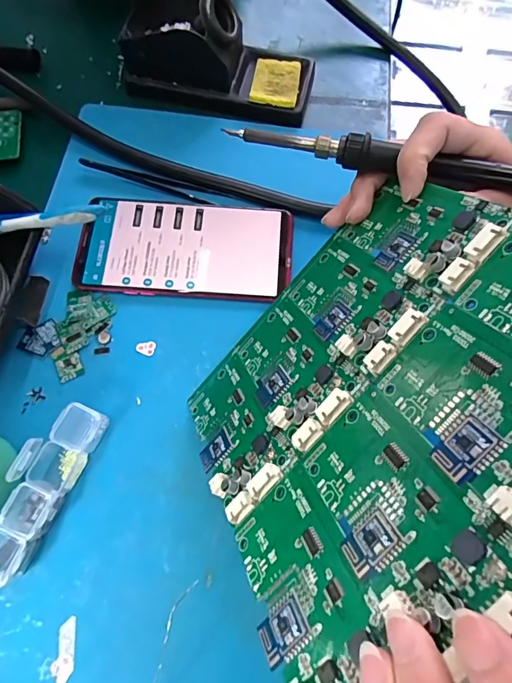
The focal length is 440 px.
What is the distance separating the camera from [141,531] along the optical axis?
0.876ft

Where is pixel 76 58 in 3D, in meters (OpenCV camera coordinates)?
(-0.164, -0.258, 0.386)

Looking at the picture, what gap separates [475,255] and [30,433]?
0.273 meters

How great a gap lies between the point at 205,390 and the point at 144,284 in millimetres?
89

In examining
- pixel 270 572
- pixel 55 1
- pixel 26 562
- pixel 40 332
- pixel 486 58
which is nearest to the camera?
pixel 270 572

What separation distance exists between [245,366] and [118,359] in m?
0.094

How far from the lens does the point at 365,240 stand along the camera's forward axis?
0.240 m

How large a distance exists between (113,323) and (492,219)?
0.781 ft

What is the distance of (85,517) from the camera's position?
0.269 m

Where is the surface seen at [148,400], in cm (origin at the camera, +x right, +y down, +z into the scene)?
(-7.1, 3.8, 29.2)

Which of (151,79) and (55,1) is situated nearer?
(151,79)

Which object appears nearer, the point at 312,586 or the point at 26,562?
the point at 312,586

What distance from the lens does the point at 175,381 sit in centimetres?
29.5

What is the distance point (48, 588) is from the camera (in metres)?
0.263

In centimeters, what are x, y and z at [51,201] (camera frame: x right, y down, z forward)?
(-15.8, -10.8, 33.4)

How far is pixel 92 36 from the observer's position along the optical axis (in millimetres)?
399

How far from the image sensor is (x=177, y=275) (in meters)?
0.309

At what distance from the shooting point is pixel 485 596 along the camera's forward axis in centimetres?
13.1

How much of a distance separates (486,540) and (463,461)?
0.080 ft

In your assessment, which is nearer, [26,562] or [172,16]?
[26,562]

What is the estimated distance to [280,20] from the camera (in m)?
0.400

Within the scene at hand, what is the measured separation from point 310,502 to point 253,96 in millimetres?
310

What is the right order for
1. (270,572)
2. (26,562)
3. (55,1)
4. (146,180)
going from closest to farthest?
(270,572)
(26,562)
(146,180)
(55,1)
